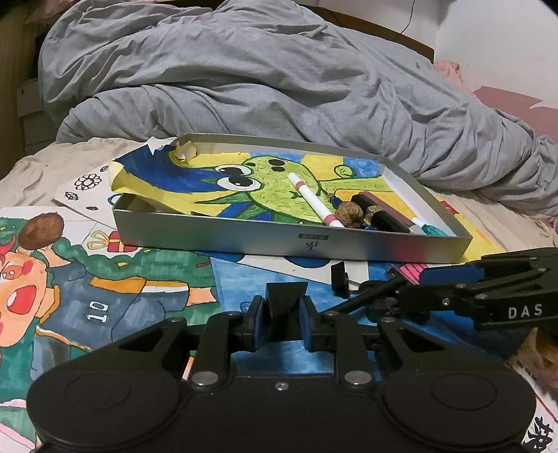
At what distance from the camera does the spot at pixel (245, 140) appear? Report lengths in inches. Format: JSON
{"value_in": 15.4}
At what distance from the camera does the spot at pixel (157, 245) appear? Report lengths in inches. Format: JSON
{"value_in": 7.9}
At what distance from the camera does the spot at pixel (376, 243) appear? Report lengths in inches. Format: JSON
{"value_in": 8.3}
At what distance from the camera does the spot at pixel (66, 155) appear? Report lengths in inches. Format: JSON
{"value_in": 13.6}
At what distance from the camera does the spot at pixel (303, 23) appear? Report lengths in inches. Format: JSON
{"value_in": 18.2}
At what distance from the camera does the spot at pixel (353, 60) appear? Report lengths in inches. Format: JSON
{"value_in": 17.9}
